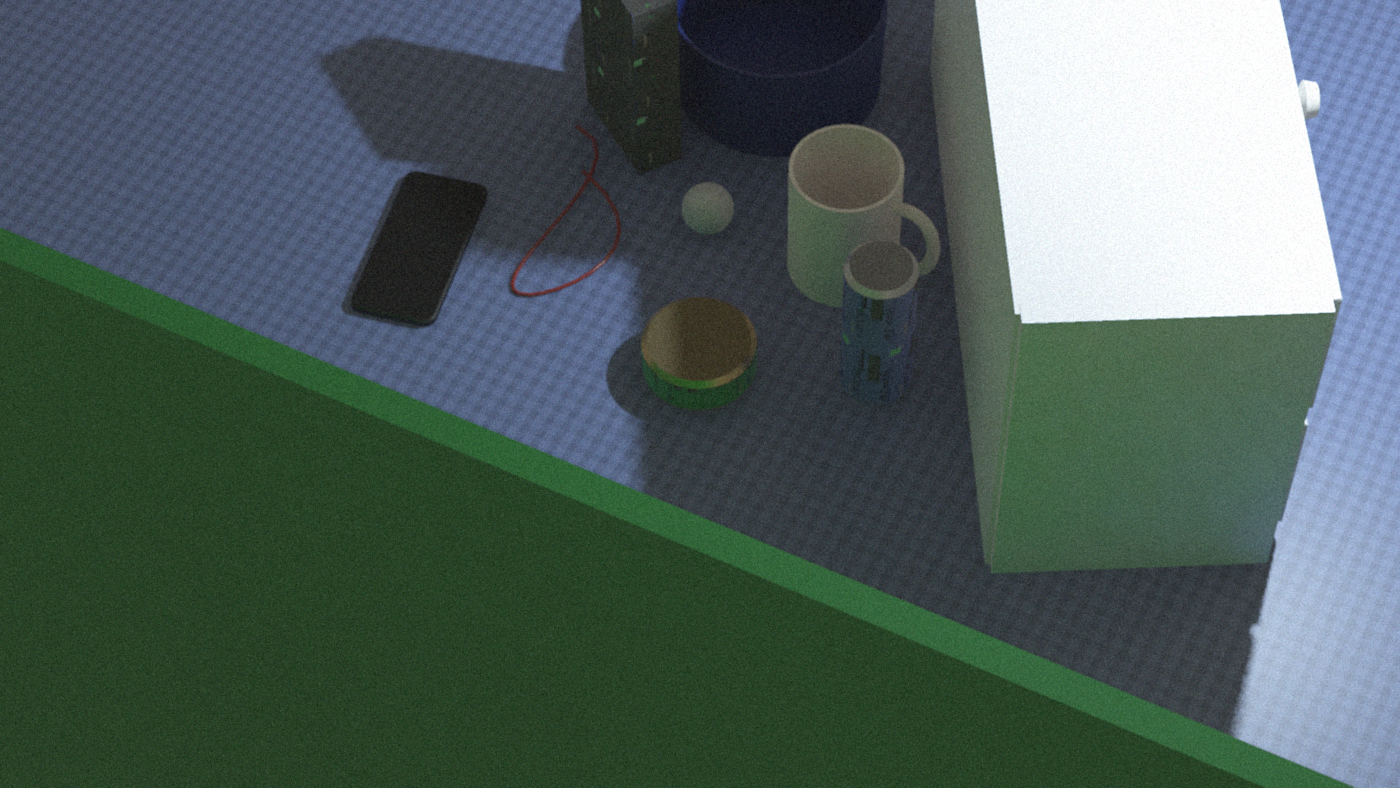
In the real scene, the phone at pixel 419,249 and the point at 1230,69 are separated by 64 centimeters, point to point.
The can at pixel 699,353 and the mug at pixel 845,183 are 19 centimeters apart.
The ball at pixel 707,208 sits 216 centimeters from the camera.
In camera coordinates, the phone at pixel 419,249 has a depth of 217 centimeters.
